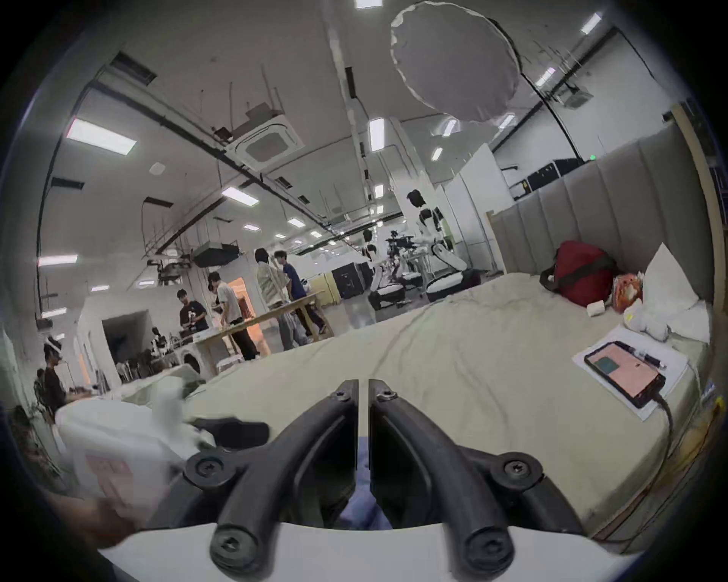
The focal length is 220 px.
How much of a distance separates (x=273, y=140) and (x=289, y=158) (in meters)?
3.556

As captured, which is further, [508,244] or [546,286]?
[508,244]

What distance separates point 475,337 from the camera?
21.39 inches

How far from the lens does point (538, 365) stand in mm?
302

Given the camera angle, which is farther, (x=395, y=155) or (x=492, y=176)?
(x=395, y=155)

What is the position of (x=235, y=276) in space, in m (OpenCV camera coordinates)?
(-4.739, -0.571, 7.027)

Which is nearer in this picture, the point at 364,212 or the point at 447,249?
the point at 447,249

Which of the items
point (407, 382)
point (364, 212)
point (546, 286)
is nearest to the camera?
point (407, 382)

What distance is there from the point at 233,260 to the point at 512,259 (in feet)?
27.327

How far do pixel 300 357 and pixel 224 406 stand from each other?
476mm

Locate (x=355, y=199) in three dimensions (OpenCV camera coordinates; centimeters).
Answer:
(-35.3, -385.9, 850.1)

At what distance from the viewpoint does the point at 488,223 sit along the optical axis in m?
1.072

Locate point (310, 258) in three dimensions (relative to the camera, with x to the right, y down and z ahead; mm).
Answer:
(-2084, -1267, 8153)

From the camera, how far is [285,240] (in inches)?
325.11

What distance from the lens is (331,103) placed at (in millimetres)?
3868

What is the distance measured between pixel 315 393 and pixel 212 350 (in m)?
2.787

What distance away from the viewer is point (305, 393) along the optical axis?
598 millimetres

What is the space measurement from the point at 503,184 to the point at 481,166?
1.574ft

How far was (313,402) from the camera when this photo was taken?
1.715 feet

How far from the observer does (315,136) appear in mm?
5066

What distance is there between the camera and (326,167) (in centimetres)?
690.7

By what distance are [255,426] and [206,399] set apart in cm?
61.5

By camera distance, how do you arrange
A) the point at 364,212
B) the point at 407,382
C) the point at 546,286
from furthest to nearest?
the point at 364,212 → the point at 546,286 → the point at 407,382
